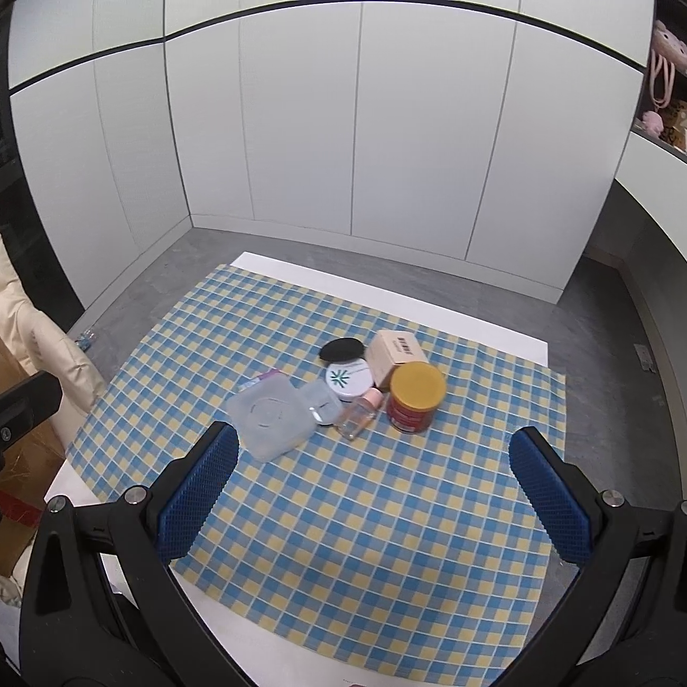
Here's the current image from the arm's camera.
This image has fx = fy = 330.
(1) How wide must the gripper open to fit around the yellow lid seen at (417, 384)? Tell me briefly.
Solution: The width across the yellow lid seen at (417, 384) works out to 5.6 centimeters.
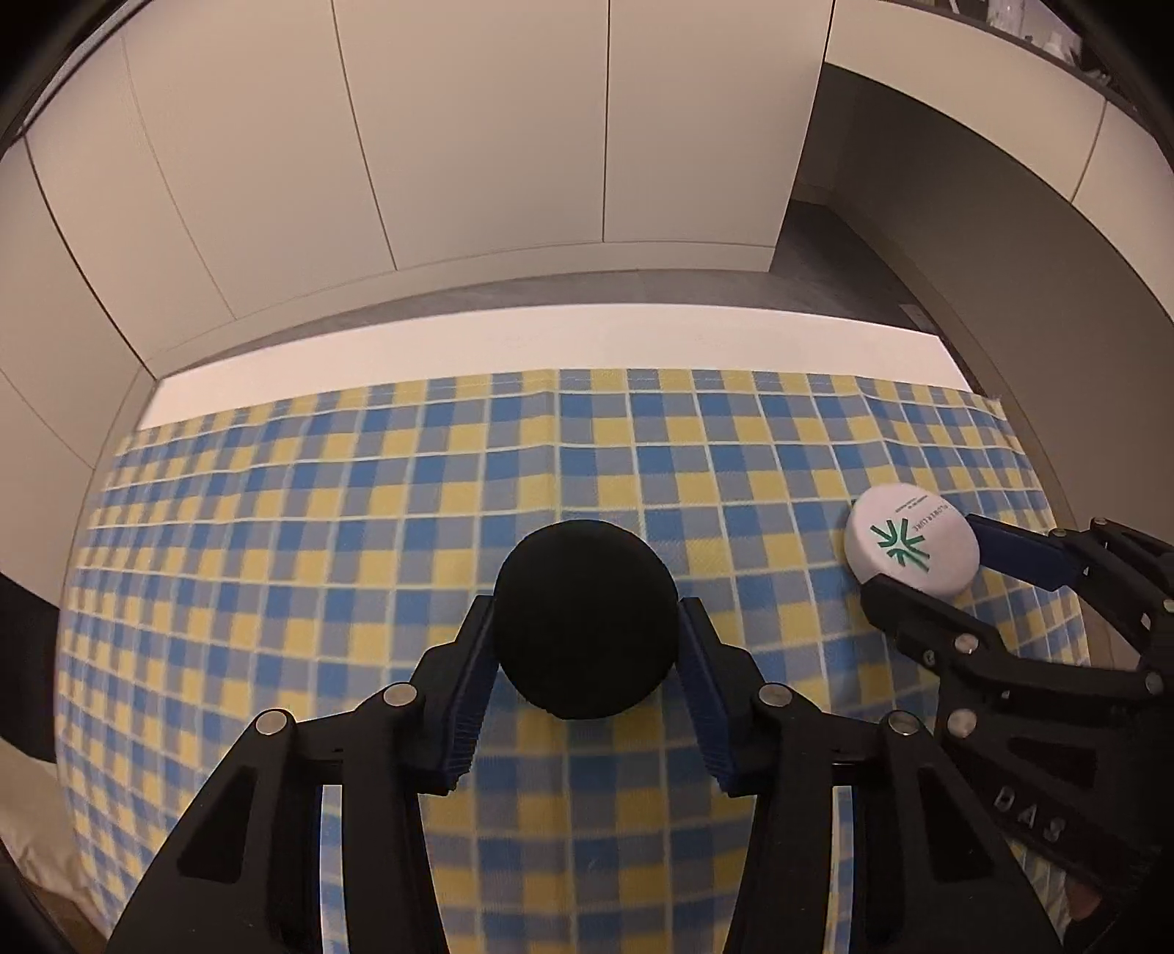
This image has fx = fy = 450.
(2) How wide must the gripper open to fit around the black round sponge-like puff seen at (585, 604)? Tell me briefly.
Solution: The width across the black round sponge-like puff seen at (585, 604) works out to 4.5 centimeters.
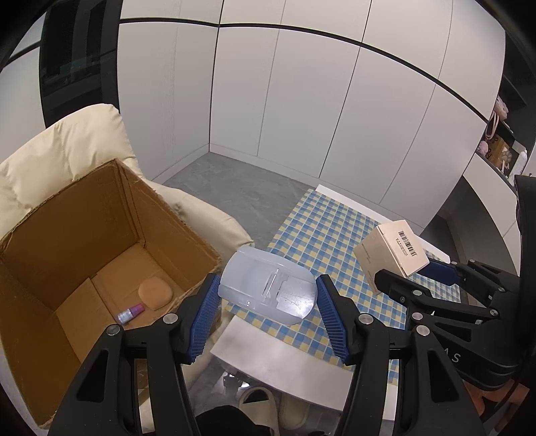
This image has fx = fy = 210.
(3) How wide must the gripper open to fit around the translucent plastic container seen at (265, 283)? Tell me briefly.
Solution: The width across the translucent plastic container seen at (265, 283) works out to 3.5 centimeters.
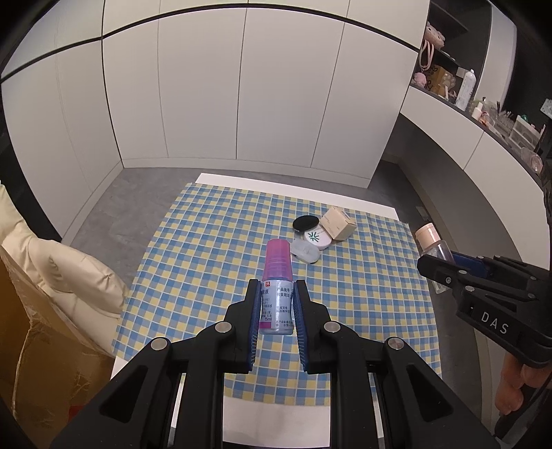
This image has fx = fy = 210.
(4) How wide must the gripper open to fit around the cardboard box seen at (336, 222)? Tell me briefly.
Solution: The width across the cardboard box seen at (336, 222) works out to 6.7 centimeters.
